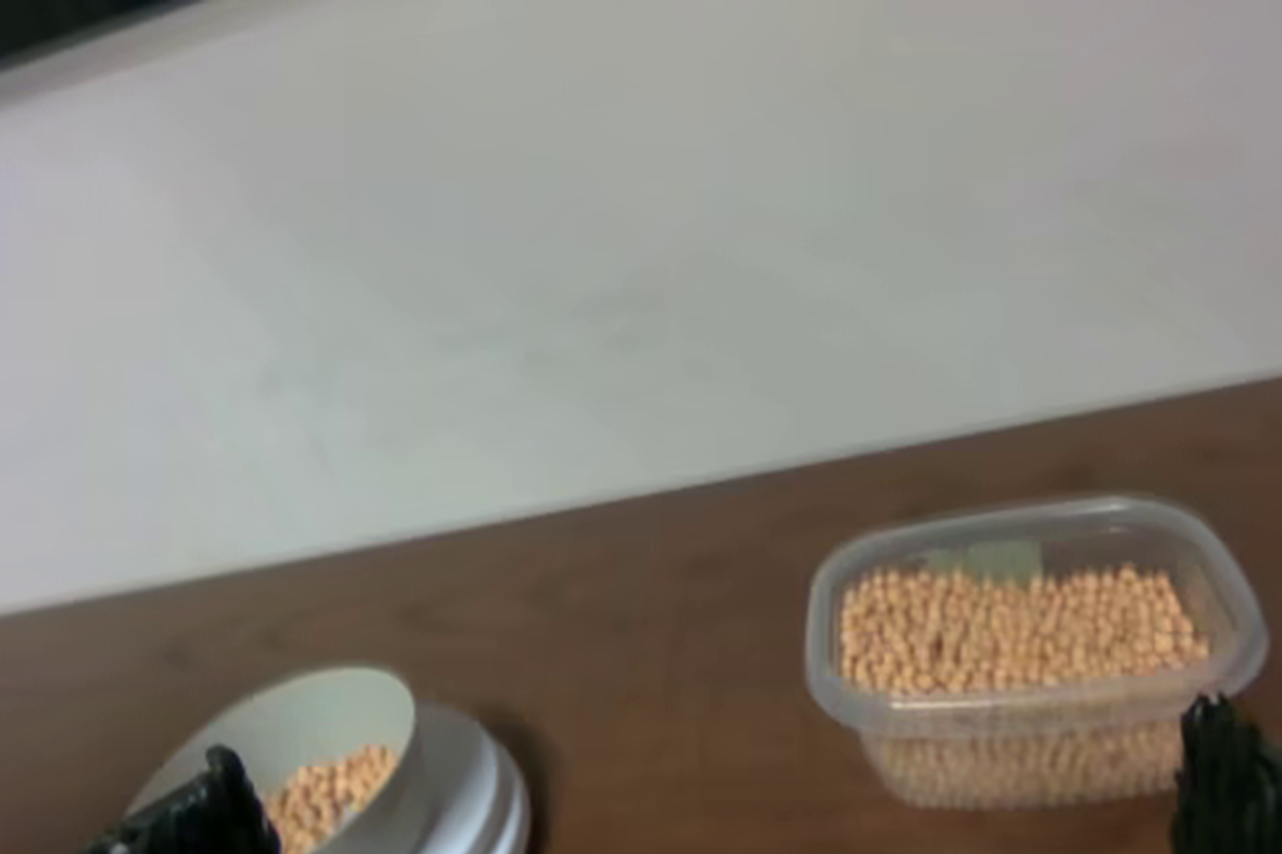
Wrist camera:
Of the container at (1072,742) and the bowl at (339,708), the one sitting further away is the bowl.
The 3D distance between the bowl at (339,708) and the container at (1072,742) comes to 0.310 m.
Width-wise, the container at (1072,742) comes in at 0.157 m.
